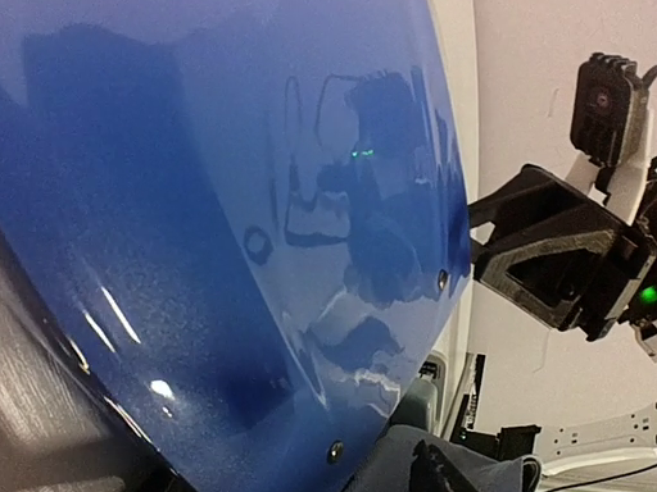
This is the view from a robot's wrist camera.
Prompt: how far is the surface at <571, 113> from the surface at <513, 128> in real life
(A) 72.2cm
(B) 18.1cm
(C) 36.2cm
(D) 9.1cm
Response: (D) 9.1cm

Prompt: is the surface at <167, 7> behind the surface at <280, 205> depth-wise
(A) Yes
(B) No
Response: (B) No

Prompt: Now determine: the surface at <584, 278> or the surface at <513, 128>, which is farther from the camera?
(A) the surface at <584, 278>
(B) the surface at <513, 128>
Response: (B) the surface at <513, 128>

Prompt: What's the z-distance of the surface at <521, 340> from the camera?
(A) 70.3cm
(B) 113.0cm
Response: (A) 70.3cm

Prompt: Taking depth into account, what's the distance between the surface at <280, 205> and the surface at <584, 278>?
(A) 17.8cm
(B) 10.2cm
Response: (A) 17.8cm

